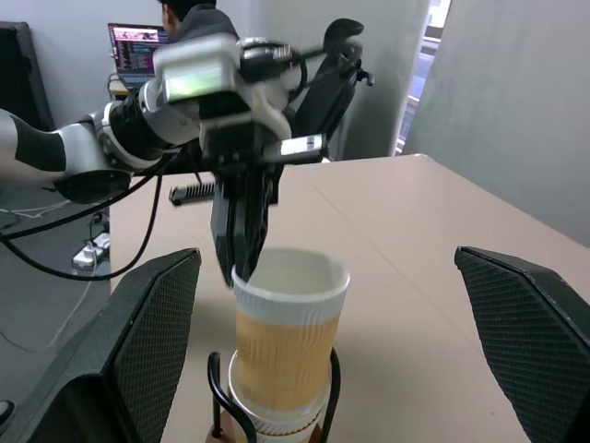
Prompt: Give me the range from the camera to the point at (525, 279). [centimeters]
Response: Its depth is about 7.6 centimeters.

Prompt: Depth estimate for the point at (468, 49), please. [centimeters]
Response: Around 96.3 centimeters.

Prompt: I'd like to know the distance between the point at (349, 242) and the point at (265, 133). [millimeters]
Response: Approximately 381 millimeters.

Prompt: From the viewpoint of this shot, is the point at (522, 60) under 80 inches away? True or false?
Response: true

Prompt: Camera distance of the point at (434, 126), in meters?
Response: Its depth is about 1.086 meters.

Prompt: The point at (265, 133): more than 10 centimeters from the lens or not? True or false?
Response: true

